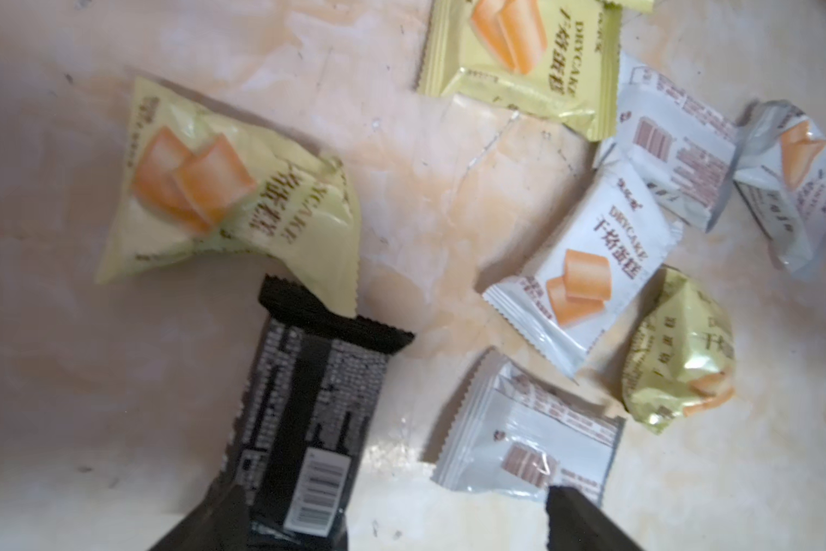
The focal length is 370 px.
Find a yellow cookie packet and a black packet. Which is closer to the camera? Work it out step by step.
Yellow cookie packet: at (680, 365), depth ≈ 16.1 cm
Black packet: at (320, 363), depth ≈ 11.8 cm
Depths: 11.8 < 16.1
Closer to the camera: black packet
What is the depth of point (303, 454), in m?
0.118
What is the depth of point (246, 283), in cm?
12.4
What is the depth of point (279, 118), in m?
0.125
